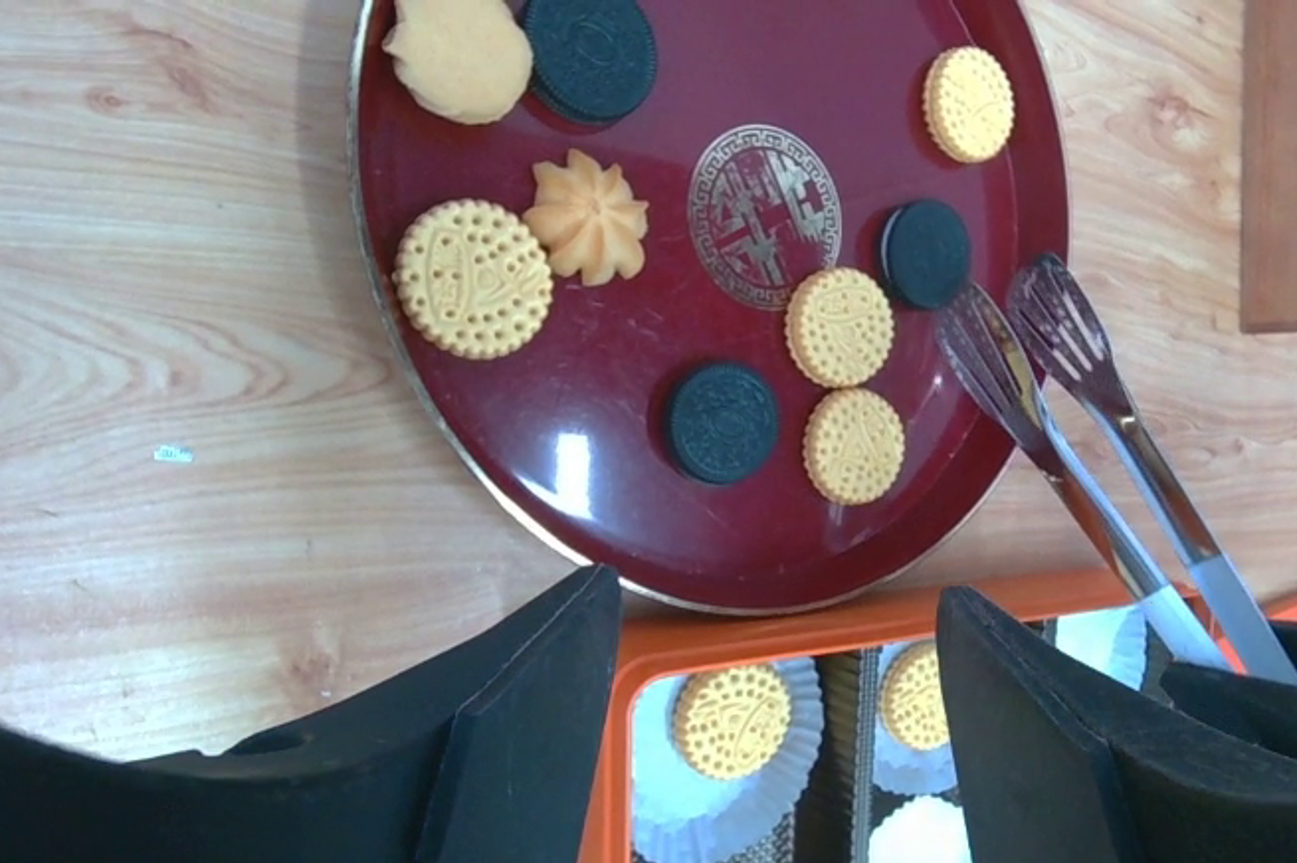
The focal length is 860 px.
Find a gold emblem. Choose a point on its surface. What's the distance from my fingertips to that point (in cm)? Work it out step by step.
Where the fingertips would meet: at (773, 590), depth ~ 14.9 cm
Gold emblem: at (765, 216), depth ~ 33.2 cm
Forward = object depth - fingertip depth = 33.2 - 14.9 = 18.3 cm
Right of the fingertips ~ -0.4 cm
Down from the fingertips ~ -12.2 cm
Distance = sqrt(forward**2 + right**2 + down**2) = sqrt(18.3**2 + (-0.4)**2 + (-12.2)**2) = 22.0 cm
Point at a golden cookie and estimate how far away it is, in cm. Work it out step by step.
Position in the image: (474, 276)
Edge pixels: (421, 332), (526, 227)
Span in pixels = sqrt((526 - 421)**2 + (332 - 227)**2) = 148 px
Physical span ~ 4.7 cm
Distance = focal length * physical span / span in pixels = 860 * 4.7 / 148 = 27.3 cm
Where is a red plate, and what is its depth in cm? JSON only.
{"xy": [800, 68], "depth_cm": 33.4}
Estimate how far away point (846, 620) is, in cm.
32.5
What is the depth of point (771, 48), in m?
0.326
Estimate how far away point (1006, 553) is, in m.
0.429
